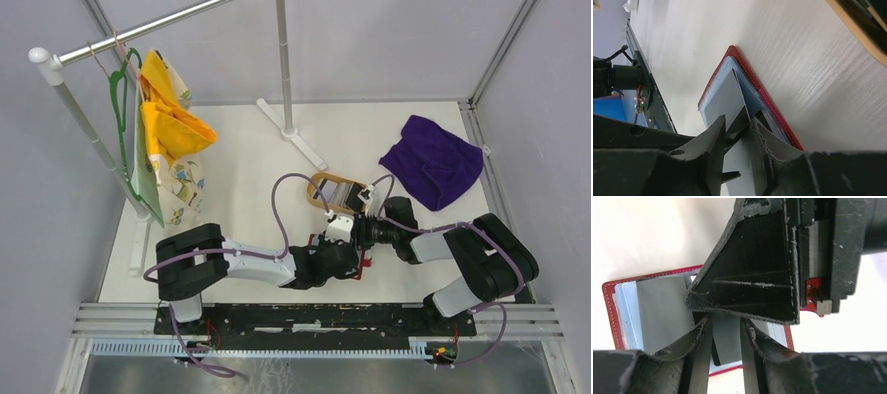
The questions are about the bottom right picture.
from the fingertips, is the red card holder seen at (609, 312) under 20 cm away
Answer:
yes
